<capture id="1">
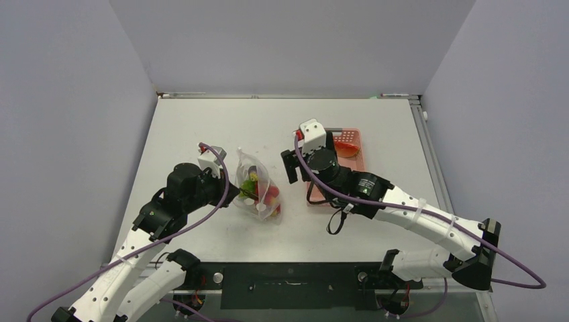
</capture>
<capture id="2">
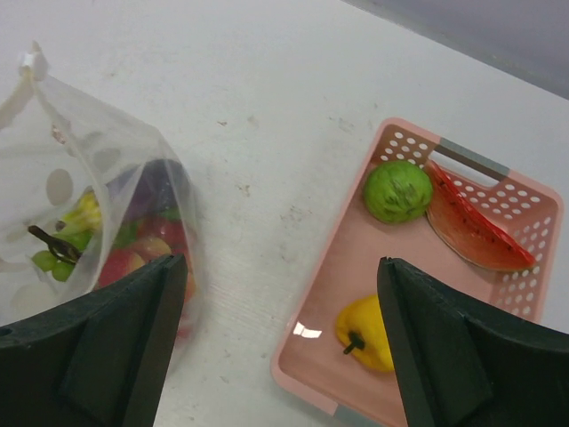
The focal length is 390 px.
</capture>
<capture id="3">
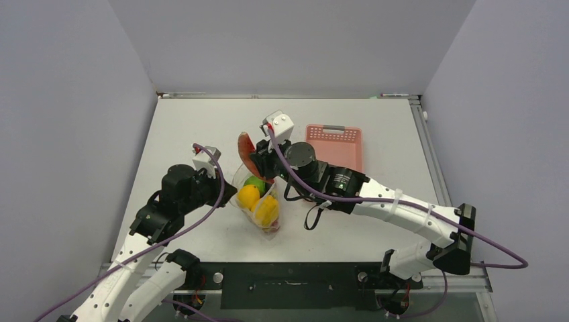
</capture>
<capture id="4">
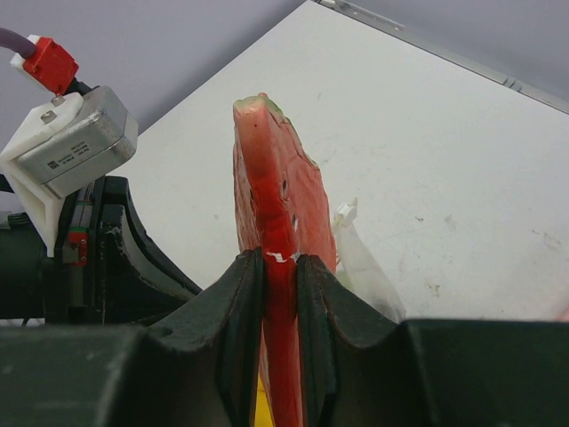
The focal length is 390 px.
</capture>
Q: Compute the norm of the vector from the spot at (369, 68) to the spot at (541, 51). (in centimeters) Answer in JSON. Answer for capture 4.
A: {"value_cm": 25.5}
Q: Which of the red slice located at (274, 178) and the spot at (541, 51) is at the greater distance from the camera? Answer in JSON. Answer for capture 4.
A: {"value": "spot at (541, 51)"}
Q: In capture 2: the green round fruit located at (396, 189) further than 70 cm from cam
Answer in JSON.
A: {"value": false}
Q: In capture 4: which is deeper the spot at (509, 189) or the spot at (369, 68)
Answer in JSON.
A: {"value": "spot at (369, 68)"}
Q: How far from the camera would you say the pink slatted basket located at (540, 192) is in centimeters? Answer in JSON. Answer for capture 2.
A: {"value_cm": 39.7}
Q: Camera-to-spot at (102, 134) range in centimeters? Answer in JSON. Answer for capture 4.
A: {"value_cm": 16.2}
